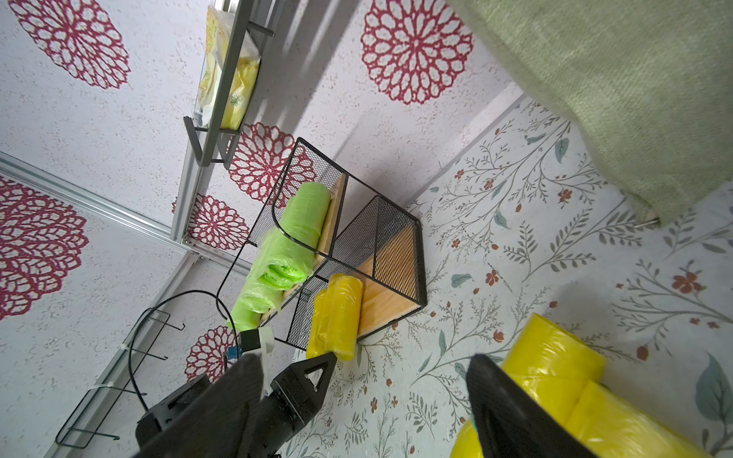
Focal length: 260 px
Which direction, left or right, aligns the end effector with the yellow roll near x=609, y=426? Right, I think.
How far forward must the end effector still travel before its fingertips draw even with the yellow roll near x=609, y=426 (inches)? The yellow roll near x=609, y=426: 0.6 in.
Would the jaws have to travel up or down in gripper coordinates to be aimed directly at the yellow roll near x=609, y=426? Go down.
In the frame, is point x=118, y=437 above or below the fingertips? In the frame, point x=118, y=437 is below the fingertips.
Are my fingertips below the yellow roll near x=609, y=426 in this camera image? No.
